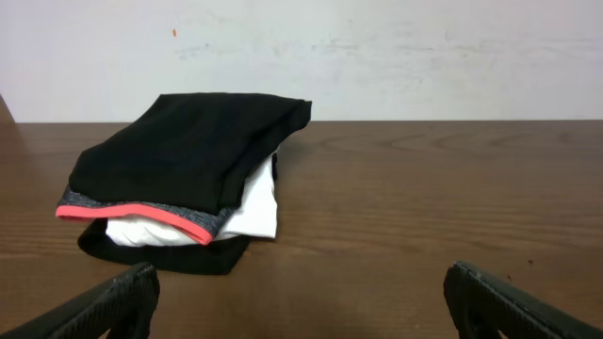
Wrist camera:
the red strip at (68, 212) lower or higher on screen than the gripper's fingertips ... higher
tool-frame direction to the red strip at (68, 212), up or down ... down
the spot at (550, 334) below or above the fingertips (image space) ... below
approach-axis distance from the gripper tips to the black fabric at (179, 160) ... 20 cm
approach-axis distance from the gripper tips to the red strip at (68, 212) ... 17 cm
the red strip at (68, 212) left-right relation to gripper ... left
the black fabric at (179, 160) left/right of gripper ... left
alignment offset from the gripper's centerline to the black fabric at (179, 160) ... 12 cm left / 5 cm down
